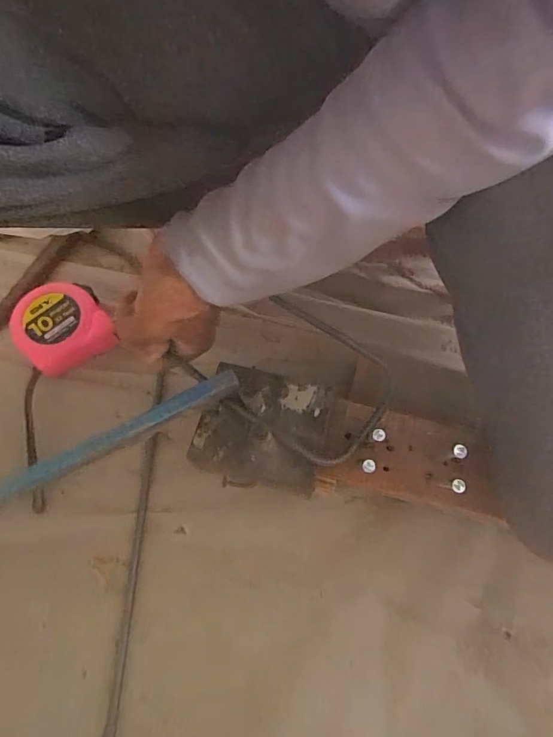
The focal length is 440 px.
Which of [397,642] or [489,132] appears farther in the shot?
[397,642]

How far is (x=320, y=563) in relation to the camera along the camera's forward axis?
14.48 inches

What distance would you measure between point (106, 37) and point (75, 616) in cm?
40.0

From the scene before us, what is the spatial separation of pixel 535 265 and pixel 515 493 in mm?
119

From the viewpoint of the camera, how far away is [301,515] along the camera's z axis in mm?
383

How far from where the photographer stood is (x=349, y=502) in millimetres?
389

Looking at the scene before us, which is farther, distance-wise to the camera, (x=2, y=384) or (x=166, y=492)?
(x=2, y=384)

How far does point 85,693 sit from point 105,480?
16.1 centimetres

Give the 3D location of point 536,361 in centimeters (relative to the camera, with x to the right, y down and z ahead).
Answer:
(13.1, -0.4, 22.2)

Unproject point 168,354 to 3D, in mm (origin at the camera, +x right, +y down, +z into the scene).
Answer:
(-82, -11, 334)

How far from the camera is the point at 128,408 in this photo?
43.4 centimetres

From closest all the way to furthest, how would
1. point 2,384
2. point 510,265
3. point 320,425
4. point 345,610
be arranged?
point 510,265, point 320,425, point 345,610, point 2,384

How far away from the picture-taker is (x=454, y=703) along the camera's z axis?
335mm

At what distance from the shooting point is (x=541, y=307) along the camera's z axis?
0.220 meters

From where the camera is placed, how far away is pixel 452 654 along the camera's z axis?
346 millimetres

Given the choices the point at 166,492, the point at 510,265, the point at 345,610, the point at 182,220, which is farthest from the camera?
the point at 166,492

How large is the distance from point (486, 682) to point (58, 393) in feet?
1.448

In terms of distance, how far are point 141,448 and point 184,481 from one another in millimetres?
50

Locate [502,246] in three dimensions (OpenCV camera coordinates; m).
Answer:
(0.121, -0.066, 0.236)

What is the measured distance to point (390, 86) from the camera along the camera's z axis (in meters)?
0.208

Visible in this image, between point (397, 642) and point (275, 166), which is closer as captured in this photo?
point (275, 166)

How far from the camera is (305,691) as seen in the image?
32.8 cm

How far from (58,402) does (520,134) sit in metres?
0.420
